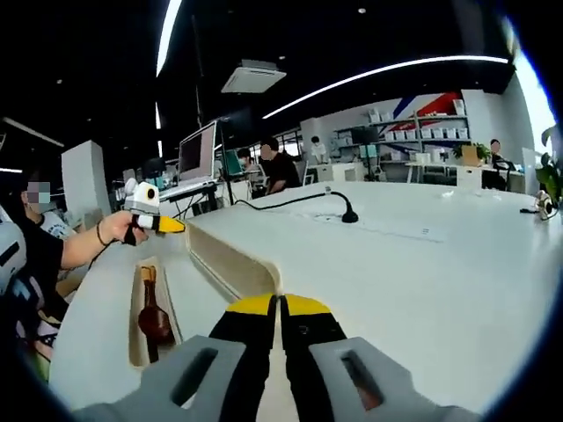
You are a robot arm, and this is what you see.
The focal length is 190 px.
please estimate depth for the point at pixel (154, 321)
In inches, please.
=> 4.9
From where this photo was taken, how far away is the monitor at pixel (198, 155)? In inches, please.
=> 28.6
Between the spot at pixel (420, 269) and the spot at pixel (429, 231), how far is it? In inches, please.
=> 5.1
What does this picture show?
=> A wide-angle view from a gripper over a white table in an office, with an open box holding a dark brown object, a person holding another gripper on the left, and people and monitors in the background.
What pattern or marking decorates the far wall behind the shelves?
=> Red and blue diagonal stripes
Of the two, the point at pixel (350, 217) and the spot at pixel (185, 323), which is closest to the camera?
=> spot at pixel (185, 323)
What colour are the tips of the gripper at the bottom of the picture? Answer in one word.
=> Yellow
